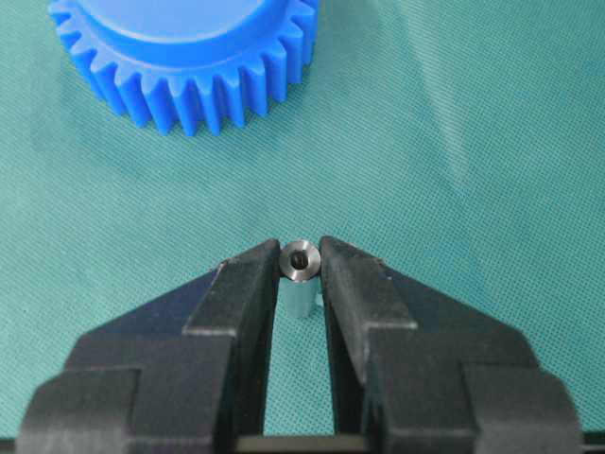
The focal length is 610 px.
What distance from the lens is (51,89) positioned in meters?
0.23

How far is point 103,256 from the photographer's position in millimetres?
213

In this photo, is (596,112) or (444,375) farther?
(596,112)

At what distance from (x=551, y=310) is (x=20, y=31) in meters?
0.22

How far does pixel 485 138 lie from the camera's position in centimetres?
22.8

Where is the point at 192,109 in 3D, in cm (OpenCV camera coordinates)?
(-3.7, -4.3, 21.1)

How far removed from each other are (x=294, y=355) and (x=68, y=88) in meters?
0.13

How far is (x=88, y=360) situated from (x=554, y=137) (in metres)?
0.20

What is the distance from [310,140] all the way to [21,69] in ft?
0.37

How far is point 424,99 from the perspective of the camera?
233 mm

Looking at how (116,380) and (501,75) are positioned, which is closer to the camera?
(116,380)

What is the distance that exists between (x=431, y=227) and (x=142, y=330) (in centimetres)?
14.5

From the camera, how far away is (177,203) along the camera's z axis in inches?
8.66

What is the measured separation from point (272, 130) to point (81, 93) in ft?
0.24

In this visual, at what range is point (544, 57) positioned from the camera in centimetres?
23.9

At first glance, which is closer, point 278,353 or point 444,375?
point 444,375

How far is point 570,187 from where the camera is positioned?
22.2cm

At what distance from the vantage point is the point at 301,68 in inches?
8.72

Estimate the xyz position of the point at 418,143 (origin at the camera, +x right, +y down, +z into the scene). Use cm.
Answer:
(4.4, -3.4, 22.8)

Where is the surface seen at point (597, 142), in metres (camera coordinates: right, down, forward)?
(0.111, -0.035, 0.229)

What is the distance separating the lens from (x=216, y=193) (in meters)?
0.22
